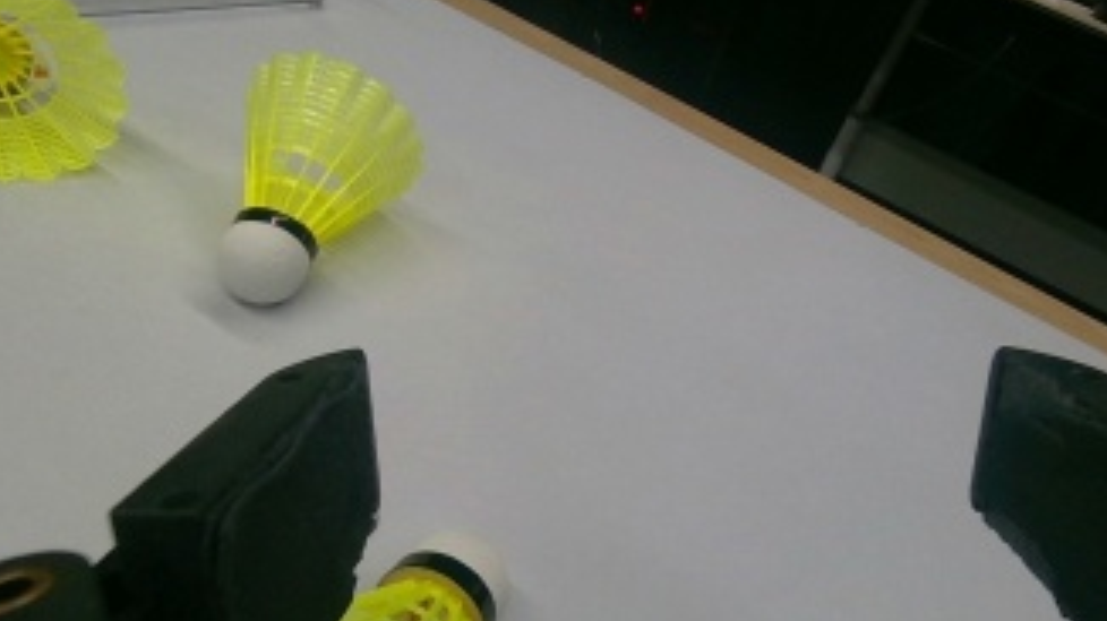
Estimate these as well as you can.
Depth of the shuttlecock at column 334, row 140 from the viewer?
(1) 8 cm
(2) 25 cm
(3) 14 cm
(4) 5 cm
(2) 25 cm
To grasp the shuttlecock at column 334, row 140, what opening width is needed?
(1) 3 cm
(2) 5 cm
(2) 5 cm
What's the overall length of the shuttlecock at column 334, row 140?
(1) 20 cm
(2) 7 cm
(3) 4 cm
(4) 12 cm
(2) 7 cm
